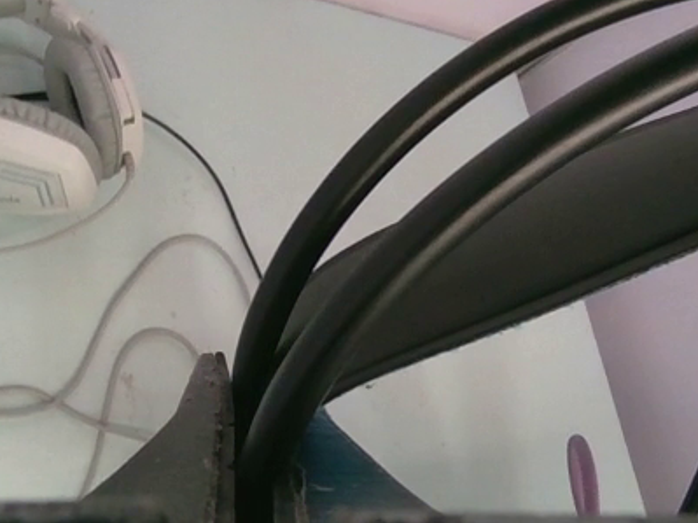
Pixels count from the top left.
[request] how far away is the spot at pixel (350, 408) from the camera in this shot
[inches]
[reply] 27.4 inches.
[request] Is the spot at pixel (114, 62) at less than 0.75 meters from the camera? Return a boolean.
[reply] True
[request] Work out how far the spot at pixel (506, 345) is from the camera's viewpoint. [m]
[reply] 0.854 meters.
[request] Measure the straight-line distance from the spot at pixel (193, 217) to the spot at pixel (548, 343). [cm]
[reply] 45.6 centimeters.
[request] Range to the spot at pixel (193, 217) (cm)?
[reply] 66.6 centimeters.
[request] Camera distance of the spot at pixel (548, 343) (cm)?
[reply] 89.7 centimeters.
